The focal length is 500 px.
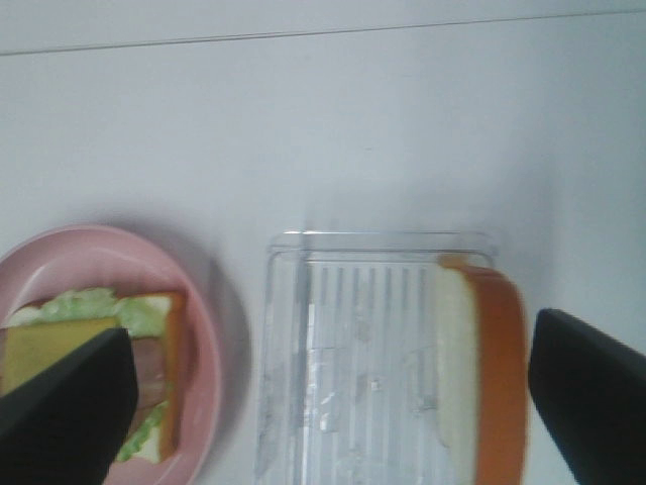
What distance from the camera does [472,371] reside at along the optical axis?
20.9 centimetres

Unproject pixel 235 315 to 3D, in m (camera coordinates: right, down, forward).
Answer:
(-0.061, 0.065, 0.355)

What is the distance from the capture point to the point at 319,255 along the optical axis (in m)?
0.348

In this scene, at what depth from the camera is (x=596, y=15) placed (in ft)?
1.087

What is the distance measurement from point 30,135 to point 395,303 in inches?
12.16

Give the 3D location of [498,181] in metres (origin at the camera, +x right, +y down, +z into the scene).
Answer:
(0.115, -0.028, 0.332)

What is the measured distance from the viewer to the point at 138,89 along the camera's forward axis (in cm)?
38.6

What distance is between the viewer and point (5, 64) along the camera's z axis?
410mm

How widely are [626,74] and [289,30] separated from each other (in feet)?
0.743

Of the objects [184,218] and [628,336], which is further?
[184,218]

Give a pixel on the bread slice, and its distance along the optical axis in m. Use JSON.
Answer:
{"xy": [479, 365], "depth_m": 0.200}

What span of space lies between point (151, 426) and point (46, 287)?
132mm

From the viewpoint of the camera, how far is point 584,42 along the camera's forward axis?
33.1 centimetres

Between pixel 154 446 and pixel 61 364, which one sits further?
pixel 154 446

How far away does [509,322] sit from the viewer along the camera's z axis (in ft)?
0.658

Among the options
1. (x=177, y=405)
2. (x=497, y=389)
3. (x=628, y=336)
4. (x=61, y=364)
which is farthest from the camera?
(x=177, y=405)

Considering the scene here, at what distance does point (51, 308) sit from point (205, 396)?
12.2 centimetres

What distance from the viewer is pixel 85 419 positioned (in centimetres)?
9.7
